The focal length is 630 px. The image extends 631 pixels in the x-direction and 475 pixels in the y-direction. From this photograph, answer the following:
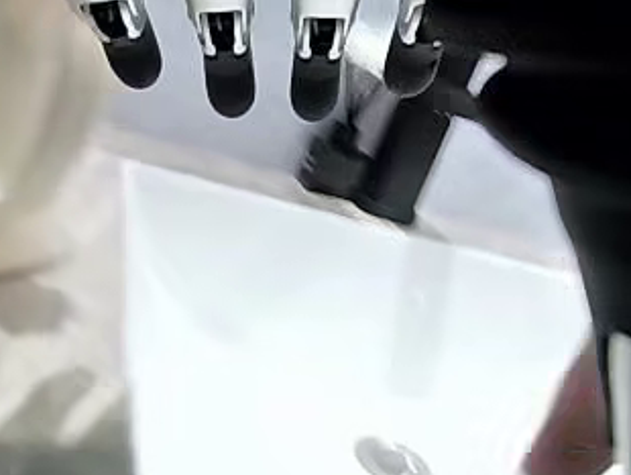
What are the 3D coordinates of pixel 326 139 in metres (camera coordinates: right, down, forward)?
(0.008, -0.088, 0.564)

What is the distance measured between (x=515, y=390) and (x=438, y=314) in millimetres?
100

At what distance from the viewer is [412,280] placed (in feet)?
1.684

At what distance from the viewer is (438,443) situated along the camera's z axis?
1.648 feet

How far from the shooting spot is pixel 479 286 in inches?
21.16

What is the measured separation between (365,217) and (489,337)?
5.65 inches

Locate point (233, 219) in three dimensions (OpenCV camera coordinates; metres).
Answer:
(-0.060, -0.014, 0.447)

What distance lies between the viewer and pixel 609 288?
6.7 cm

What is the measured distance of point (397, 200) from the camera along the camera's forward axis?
539 millimetres

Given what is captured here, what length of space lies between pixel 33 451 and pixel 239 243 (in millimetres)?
267

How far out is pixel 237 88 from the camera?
17.0cm

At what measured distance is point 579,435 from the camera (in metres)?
0.164

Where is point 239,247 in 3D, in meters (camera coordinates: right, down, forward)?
(-0.056, 0.006, 0.447)

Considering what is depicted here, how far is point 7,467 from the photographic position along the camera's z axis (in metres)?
0.179

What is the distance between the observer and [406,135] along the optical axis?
530 mm

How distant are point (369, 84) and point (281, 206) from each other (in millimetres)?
155

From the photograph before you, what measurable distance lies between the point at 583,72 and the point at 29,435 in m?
0.190

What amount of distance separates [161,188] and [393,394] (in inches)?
9.62
